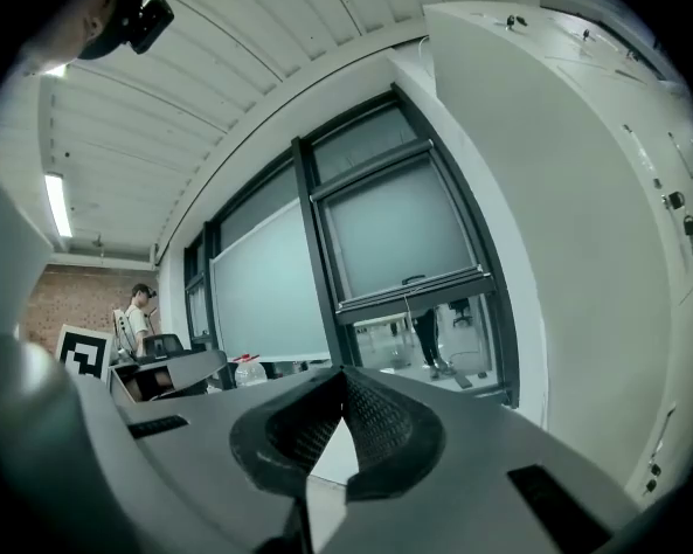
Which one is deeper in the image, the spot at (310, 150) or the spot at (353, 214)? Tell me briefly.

The spot at (310, 150), by depth.

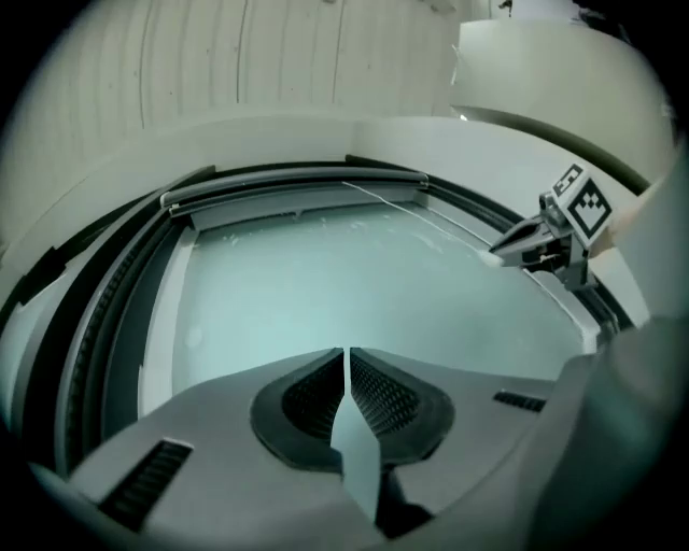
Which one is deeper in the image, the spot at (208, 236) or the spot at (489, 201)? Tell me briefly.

The spot at (489, 201), by depth.

